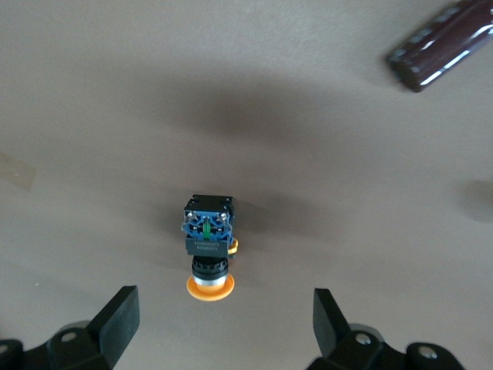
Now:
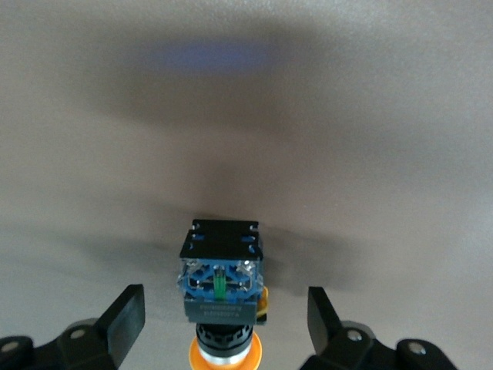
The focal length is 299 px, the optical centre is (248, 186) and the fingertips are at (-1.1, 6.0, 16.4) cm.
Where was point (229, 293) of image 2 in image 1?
[212, 234]
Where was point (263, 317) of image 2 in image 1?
[233, 255]
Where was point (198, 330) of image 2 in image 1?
[193, 262]
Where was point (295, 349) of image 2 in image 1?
[258, 294]
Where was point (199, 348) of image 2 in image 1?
[193, 276]
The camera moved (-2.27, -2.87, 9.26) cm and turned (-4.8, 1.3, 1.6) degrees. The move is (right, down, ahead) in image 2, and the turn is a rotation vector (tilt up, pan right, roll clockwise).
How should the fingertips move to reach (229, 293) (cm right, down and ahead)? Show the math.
Match in image 1: (212, 234)
Lens distortion: small
Corrected for the turn = (212, 234) rotated by (4.8, -1.3, -1.6) degrees = (206, 210)
Parallax in y = 210 − 293 = -83 px
Pixels from centre = 210 − 186 = 24 px
Depth = (focal length × move down − pixels from centre × move ahead) ÷ parallax = (299 × (-2.87) − 24 × 9.26) ÷ (-83) = (-858.13 − 222.24) ÷ (-83) = -1080.37 ÷ (-83) = 13.0 cm
Right of the camera = (x − centre x) × depth ÷ focal length = (229 − 248) × 13.0 ÷ 299 = -0.8 cm
Down from the camera = (y − centre y) × depth ÷ focal length = (293 − 186) × 13.0 ÷ 299 = 4.7 cm
From the fingertips = (right, down, depth) − fingertips = (-0.8, 4.7, 13.0) − (-1.1, 6.0, 16.4) = (0.3, -1.3, -3.4) cm
Would the fingertips close on that exact spot? maybe
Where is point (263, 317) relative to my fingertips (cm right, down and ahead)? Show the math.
Match in image 1: (233, 255)
Lens distortion: small
Corrected for the turn = (233, 255) rotated by (4.8, -1.3, -1.6) degrees = (228, 230)
Parallax in y = 230 − 317 = -87 px
Pixels from centre = 230 − 186 = 44 px
Depth = (focal length × move down − pixels from centre × move ahead) ÷ parallax = (299 × (-2.87) − 44 × 9.26) ÷ (-87) = (-858.13 − 407.44) ÷ (-87) = -1265.57 ÷ (-87) = 14.5 cm
Right of the camera = (x − centre x) × depth ÷ focal length = (263 − 248) × 14.5 ÷ 299 = 0.7 cm
Down from the camera = (y − centre y) × depth ÷ focal length = (317 − 186) × 14.5 ÷ 299 = 6.4 cm
From the fingertips = (right, down, depth) − fingertips = (0.7, 6.4, 14.5) − (-1.1, 6.0, 16.4) = (1.8, 0.4, -1.9) cm
Would the fingertips close on that exact spot? yes
